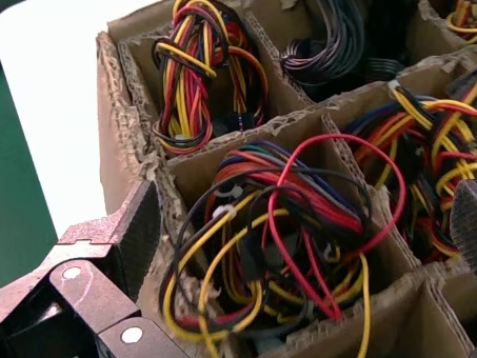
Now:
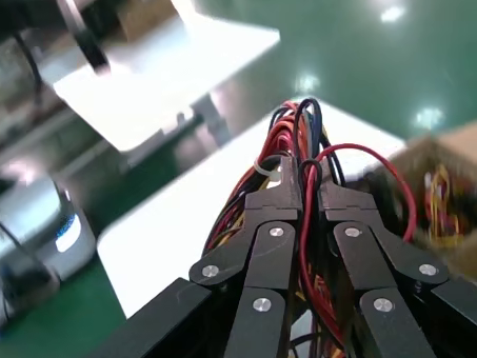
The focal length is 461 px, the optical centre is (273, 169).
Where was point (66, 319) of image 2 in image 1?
out of view
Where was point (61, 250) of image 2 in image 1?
out of view
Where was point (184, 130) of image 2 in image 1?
out of view
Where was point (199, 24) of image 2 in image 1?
out of view
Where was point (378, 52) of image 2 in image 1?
out of view
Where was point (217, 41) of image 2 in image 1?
out of view
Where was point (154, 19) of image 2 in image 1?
out of view
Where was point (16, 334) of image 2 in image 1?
out of view
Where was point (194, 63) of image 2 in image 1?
out of view
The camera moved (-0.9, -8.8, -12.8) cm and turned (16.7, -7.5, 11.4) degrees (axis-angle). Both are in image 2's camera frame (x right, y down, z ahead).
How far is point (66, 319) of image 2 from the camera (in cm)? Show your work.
In image 1: out of view, so can't triangulate
Depth by eye ≈ 171.9 cm
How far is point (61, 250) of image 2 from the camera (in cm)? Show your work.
In image 1: out of view, so can't triangulate
Depth by eye ≈ 180.8 cm
